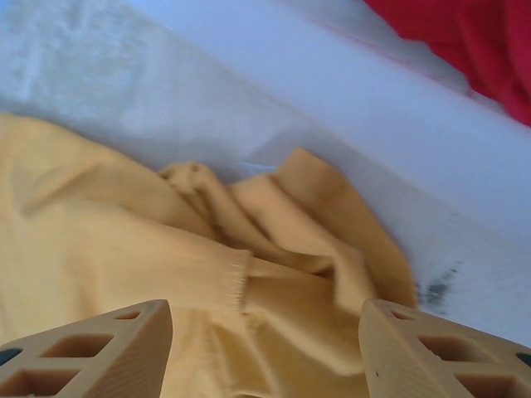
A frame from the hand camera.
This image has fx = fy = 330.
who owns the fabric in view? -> Can't tell from the photo
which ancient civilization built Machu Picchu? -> The Inca built Machu Picchu in the 15th century.
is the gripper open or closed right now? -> Open, fingers are apart
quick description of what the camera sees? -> Two gripper fingers are above a crumpled yellow-orange cloth on a pale grey surface, with some red fabric in the top right corner.
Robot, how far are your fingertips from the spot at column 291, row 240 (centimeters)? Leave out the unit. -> 5.2
